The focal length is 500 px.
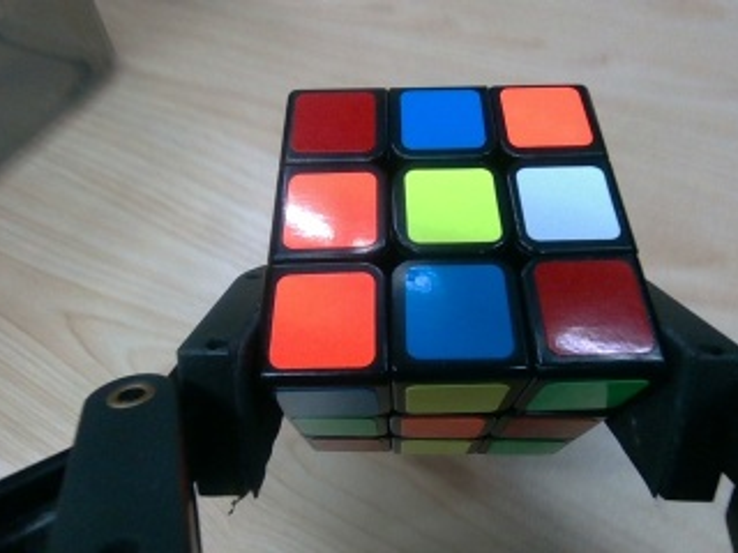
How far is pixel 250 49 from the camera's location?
0.872ft

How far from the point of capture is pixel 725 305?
167 millimetres

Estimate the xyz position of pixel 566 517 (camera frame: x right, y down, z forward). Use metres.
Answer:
(0.055, 0.067, 0.136)

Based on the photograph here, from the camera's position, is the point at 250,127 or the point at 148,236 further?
the point at 250,127

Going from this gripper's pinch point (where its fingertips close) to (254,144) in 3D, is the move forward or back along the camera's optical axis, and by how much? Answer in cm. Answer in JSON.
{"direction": "forward", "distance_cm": 11.5}

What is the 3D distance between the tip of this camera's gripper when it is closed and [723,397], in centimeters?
6.0

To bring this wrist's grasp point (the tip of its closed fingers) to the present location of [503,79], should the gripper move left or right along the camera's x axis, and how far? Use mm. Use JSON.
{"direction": "right", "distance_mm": 52}

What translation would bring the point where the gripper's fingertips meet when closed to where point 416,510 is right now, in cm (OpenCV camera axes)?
(0.1, 6.0, 2.8)

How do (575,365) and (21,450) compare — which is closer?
(575,365)

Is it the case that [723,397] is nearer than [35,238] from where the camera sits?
Yes

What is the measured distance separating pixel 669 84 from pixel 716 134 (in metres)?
0.04

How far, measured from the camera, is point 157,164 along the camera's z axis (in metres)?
0.22

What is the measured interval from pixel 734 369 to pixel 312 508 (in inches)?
4.57

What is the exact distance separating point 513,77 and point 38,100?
23.6cm

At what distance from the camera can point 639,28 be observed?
253 millimetres

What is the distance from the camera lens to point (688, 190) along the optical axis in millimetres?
195

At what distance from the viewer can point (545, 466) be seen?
0.472 ft

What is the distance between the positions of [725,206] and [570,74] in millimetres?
94

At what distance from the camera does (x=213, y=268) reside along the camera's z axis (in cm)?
19.2

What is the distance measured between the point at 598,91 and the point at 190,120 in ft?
0.63

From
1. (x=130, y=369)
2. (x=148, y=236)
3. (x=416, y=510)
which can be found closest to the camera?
(x=416, y=510)

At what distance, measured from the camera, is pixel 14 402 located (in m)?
0.17

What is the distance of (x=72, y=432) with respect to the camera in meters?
0.16

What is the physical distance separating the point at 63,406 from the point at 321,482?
3.56 inches

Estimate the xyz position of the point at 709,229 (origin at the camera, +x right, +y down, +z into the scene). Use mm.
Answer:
(129, -18, 184)

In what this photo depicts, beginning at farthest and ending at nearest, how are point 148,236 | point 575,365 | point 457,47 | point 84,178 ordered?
point 457,47 → point 84,178 → point 148,236 → point 575,365

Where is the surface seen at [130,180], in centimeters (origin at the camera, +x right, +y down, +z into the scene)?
(-10.3, -4.2, 22.1)
